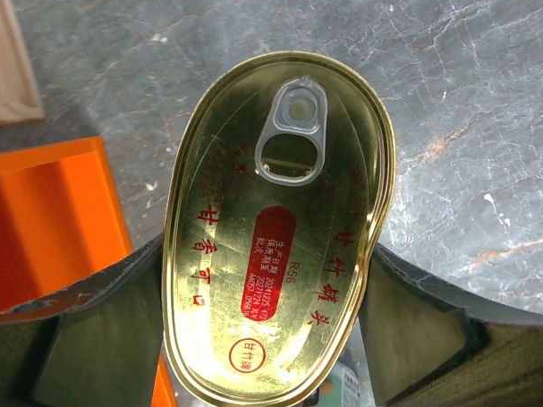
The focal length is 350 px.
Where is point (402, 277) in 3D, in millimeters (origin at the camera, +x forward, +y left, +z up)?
(96, -36, -21)

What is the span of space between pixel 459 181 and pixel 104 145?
307mm

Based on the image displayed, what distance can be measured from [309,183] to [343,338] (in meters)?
0.064

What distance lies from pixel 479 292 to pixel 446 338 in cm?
26.5

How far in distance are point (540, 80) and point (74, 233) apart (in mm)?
415

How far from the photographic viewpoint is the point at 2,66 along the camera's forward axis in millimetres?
287

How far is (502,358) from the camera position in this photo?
55mm

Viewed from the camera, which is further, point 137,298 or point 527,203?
point 527,203

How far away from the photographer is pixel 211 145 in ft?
0.370

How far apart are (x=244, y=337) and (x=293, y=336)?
19 millimetres

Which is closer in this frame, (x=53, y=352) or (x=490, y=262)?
(x=53, y=352)

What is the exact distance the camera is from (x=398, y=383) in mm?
96

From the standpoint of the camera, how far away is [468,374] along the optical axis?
6.4 cm

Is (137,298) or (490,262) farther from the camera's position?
(490,262)

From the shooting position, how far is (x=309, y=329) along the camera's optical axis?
0.446 ft

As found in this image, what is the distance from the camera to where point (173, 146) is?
0.308 m

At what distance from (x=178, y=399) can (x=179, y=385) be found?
0.074 ft

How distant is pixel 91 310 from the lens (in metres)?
0.074

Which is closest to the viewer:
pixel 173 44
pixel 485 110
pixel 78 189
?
pixel 485 110

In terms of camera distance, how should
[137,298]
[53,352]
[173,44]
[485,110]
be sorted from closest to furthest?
[53,352] → [137,298] → [485,110] → [173,44]

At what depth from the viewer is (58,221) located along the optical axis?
348 millimetres

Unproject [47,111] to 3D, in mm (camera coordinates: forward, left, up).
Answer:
(324, 211, 87)

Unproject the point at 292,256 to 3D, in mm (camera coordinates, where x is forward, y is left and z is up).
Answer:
(126, -8, -19)
